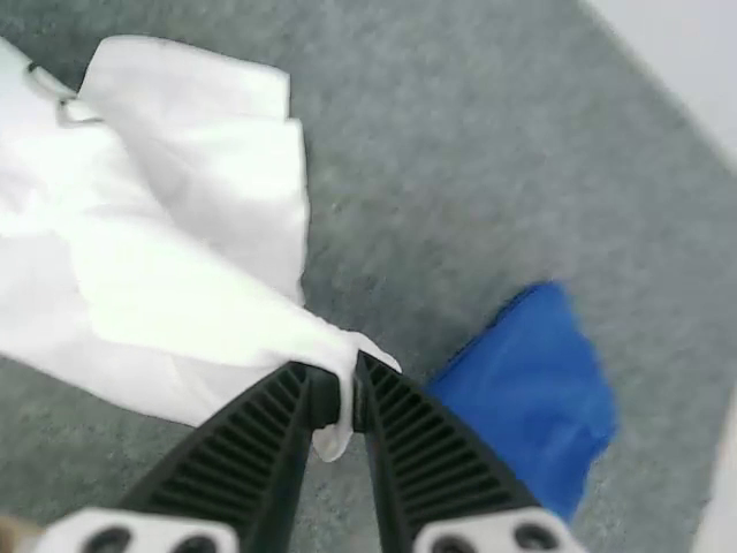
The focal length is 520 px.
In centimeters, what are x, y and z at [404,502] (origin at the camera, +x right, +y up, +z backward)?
(0.4, -3.7, -8.6)

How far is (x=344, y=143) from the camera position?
340 mm

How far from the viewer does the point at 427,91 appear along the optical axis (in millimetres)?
368

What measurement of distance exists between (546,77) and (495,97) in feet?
0.182

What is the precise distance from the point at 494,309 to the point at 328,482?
6.56 inches

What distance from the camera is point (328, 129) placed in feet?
1.100

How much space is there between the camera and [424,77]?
1.206 feet

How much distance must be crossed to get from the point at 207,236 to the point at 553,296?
233mm

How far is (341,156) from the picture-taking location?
33.8 cm

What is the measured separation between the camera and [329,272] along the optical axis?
1.082 ft

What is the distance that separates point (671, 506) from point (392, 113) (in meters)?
0.404

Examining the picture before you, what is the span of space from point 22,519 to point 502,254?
1.080ft

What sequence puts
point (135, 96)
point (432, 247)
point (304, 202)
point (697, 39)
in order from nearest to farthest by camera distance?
point (135, 96) → point (304, 202) → point (432, 247) → point (697, 39)

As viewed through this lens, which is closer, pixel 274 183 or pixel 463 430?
pixel 463 430

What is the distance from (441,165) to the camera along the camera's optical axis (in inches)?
14.56

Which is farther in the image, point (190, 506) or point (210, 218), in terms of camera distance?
point (210, 218)

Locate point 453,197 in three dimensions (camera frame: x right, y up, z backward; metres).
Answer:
(0.053, 0.057, -0.373)

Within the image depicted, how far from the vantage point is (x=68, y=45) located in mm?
275

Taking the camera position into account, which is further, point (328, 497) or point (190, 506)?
point (328, 497)

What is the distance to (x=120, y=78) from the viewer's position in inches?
10.45

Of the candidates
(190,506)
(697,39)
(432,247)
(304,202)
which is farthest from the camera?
(697,39)

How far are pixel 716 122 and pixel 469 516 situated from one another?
1.761 feet

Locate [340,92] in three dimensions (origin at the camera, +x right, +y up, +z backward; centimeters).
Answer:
(-2.6, 12.1, -34.0)
